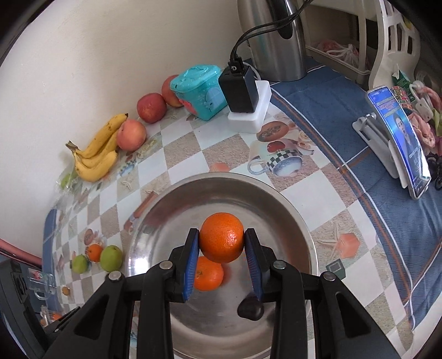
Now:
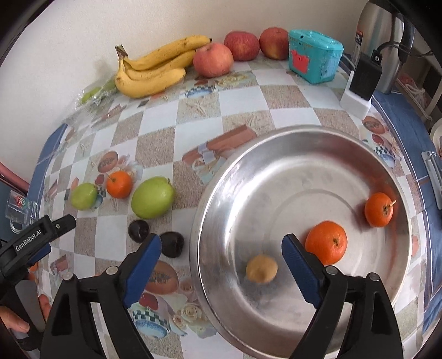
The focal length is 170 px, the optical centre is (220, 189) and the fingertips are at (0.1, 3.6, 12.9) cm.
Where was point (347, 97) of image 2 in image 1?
[231, 121]
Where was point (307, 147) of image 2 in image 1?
[194, 194]
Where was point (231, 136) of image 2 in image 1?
[145, 204]
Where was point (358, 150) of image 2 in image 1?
[232, 183]
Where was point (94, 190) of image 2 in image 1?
[84, 259]
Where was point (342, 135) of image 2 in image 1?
[212, 175]
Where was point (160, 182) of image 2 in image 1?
[109, 249]
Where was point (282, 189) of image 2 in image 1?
[179, 236]
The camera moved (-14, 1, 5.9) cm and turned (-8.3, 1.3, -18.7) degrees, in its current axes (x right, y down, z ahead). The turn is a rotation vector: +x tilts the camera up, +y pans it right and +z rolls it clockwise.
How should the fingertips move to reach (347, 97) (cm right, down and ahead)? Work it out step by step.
In image 1: (231, 121)
Lens distortion: too large to triangulate
Depth: about 17.2 cm
Right of the camera: about 19.2 cm
Down from the camera: about -13.9 cm
From the fingertips = (right, down, depth) - fingertips = (19.2, -13.9, 17.2) - (0.1, 3.6, 12.9) = (19.1, -17.5, 4.3) cm
Would closing now pinch that exact spot? no
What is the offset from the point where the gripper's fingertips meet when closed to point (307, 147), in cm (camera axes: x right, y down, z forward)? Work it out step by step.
In image 1: (194, 194)
Lens distortion: too large to triangulate
Depth: about 16.1 cm
Right of the camera: about 9.4 cm
Down from the camera: about -4.6 cm
From the fingertips = (right, down, depth) - fingertips = (9.4, -4.6, 16.1) - (0.1, 3.6, 12.9) = (9.3, -8.2, 3.2) cm
Would closing now pinch that exact spot? no
